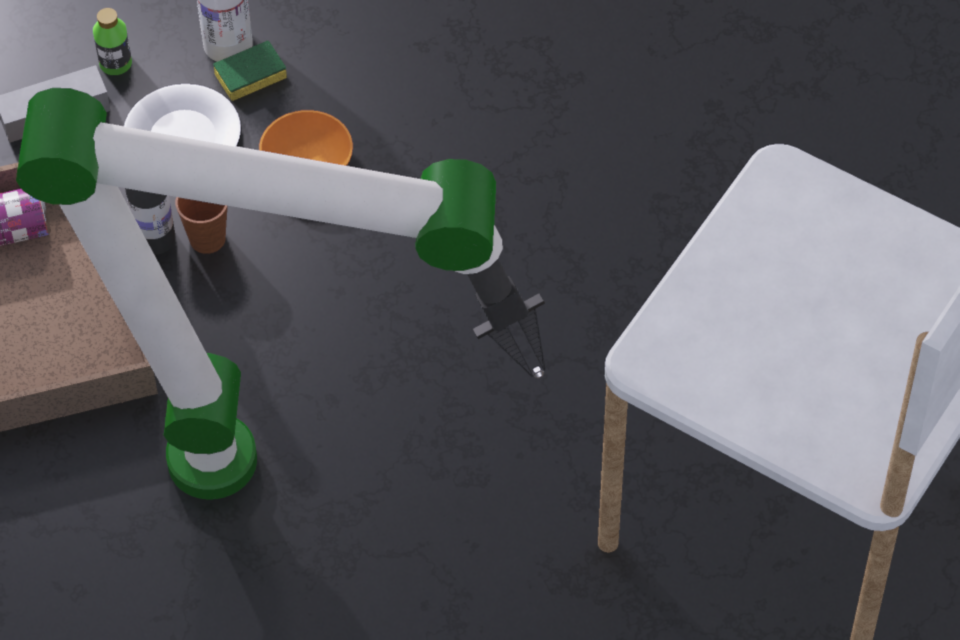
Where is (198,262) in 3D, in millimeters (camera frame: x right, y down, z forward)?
(-412, -84, 4139)

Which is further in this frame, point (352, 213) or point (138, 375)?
point (138, 375)

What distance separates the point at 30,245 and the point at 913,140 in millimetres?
1324

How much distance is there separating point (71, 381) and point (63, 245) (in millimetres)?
294

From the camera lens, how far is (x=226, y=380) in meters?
3.805

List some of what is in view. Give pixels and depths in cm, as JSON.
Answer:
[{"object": "sponge", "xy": [250, 70], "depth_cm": 430.1}, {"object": "bottle", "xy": [112, 43], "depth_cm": 427.0}]

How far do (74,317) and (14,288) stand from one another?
0.343 feet

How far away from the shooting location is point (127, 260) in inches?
137.44

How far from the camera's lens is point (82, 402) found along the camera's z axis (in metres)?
3.981

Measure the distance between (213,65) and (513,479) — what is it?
86.5 cm

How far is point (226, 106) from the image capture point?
14.030 feet

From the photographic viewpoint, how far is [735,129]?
4265 mm

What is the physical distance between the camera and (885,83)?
431.1 cm

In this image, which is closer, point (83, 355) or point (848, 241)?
point (848, 241)

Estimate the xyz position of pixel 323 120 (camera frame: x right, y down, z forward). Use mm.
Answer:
(-234, -299, 4240)

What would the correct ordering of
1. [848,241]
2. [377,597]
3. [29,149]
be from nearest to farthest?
[29,149]
[848,241]
[377,597]

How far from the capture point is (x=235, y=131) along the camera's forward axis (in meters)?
4.250

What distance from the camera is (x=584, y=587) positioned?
383.9cm
